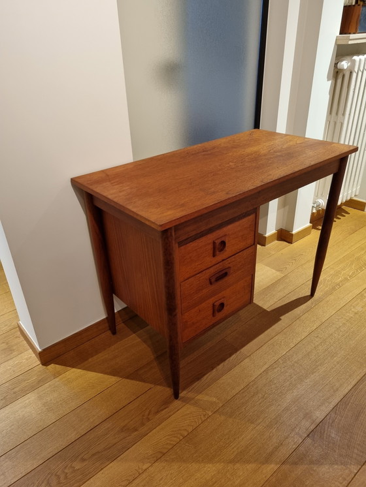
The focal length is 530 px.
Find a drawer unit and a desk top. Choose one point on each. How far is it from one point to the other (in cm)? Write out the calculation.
Drawer unit: pixel (216, 274), depth ≈ 205.3 cm
Desk top: pixel (214, 176), depth ≈ 202.3 cm
Offset across the image ≈ 37.5 cm
Depth offset = 205.3 - 202.3 = 3.0 cm
Total distance = sqrt(offset across the image^2 + depth offset^2) = sqrt(37.5^2 + 3.0^2) = 37.6 cm
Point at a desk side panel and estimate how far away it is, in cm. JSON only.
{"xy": [136, 269], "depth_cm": 209.2}
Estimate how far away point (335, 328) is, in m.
2.495
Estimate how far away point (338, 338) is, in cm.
243.0
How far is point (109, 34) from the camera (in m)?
2.026
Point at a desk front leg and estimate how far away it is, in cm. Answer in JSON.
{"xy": [172, 309], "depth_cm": 190.2}
